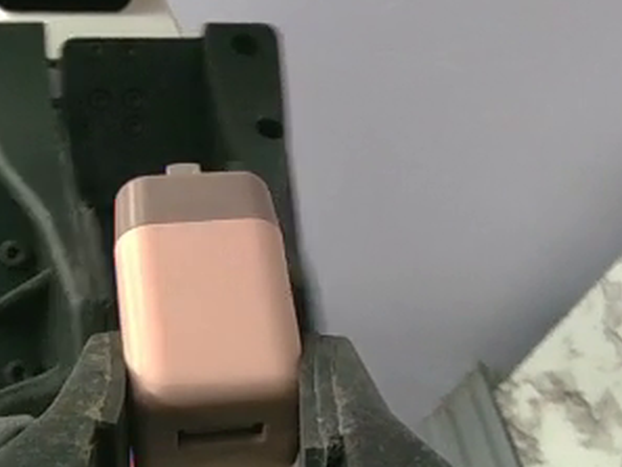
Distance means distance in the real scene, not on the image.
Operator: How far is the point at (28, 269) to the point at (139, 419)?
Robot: roughly 112mm
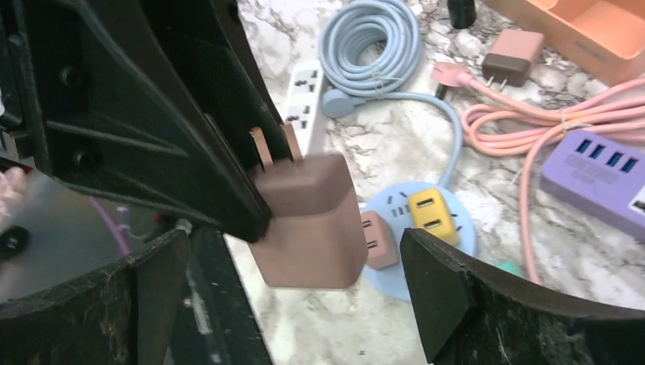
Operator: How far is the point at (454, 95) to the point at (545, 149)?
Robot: roughly 104mm
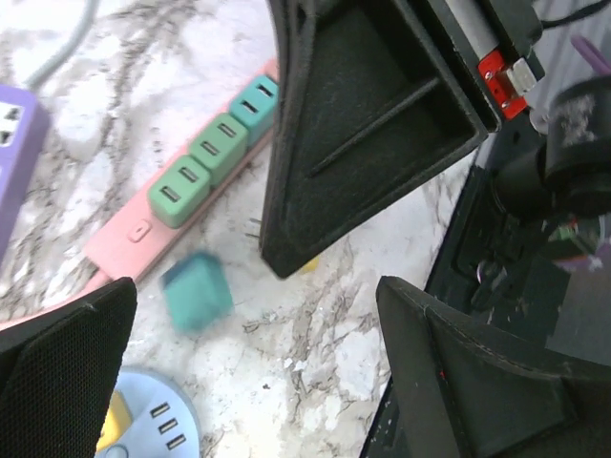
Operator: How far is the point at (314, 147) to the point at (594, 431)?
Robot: roughly 99mm
